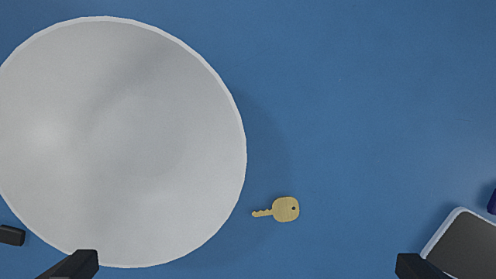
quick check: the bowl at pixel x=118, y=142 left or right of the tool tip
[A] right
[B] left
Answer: [B]
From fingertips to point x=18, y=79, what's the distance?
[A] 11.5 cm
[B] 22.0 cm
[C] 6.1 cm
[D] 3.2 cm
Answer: [B]
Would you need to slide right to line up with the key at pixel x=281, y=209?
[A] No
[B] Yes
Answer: [B]
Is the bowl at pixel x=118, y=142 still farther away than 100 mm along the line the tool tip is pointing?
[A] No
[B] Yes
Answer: [B]
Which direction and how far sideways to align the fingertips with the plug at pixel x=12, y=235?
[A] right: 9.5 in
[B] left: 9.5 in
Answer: [B]
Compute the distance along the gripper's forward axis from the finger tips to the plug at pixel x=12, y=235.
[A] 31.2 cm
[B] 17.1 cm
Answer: [B]
